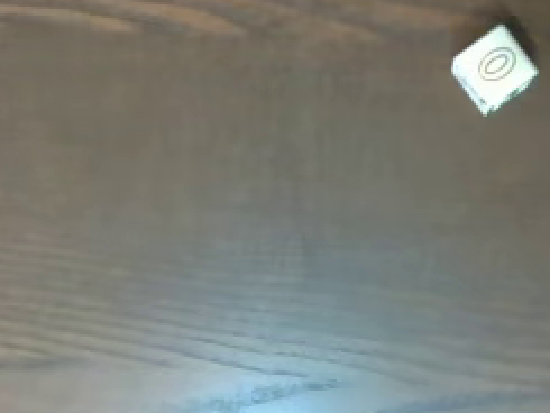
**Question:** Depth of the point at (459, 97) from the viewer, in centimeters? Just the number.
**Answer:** 38

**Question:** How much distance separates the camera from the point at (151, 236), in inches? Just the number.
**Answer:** 16

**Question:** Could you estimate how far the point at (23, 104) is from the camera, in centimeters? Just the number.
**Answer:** 43

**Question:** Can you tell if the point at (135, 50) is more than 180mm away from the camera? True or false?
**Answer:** true

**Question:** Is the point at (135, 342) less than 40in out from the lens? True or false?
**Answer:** true

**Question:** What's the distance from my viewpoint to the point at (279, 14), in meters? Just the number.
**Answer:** 0.40

